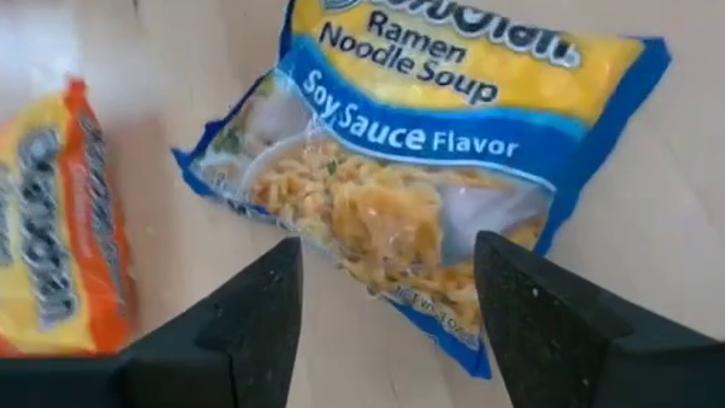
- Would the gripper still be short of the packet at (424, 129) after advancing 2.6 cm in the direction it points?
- yes
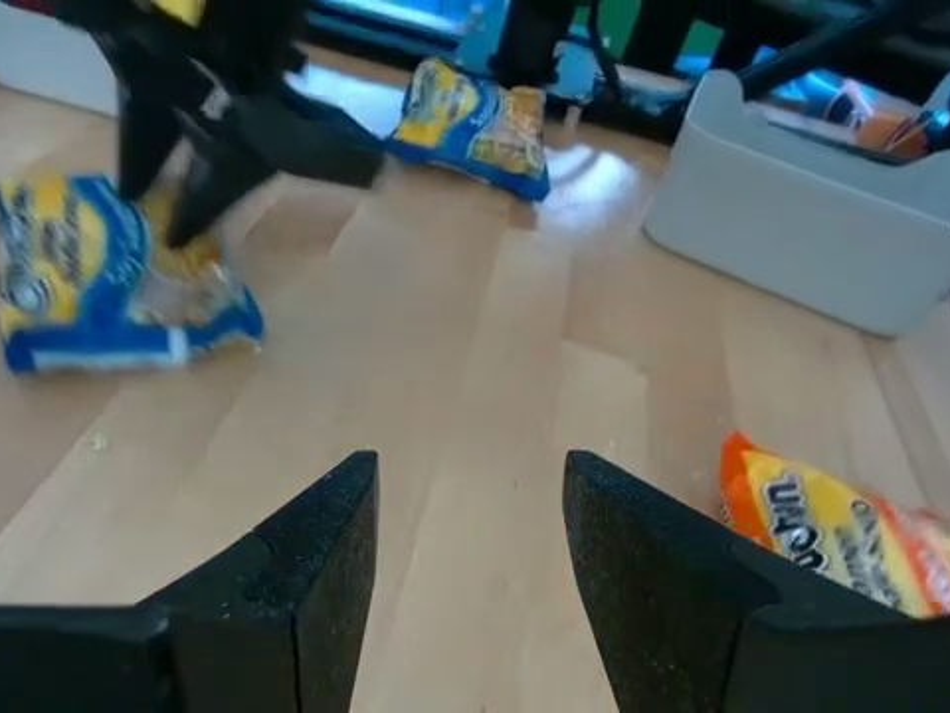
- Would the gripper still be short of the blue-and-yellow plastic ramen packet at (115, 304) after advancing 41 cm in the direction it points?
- no
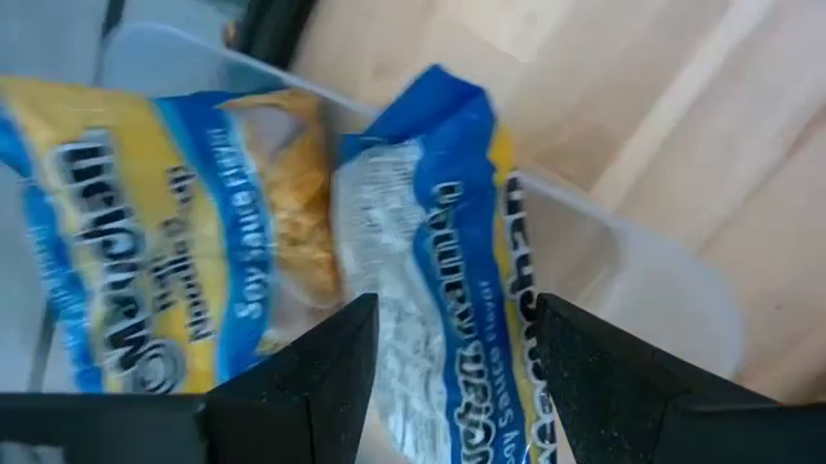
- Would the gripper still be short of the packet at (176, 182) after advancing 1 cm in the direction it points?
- yes
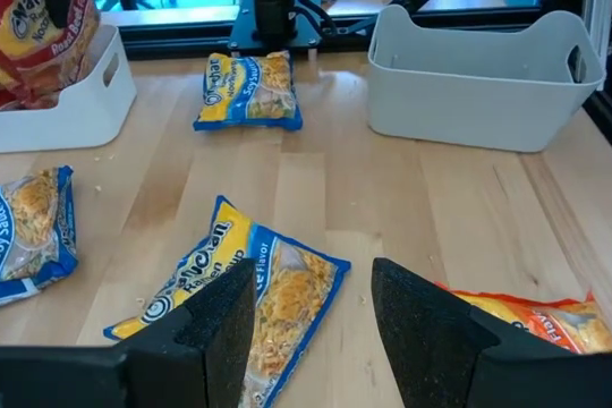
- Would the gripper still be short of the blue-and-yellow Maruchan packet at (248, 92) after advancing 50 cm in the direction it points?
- no
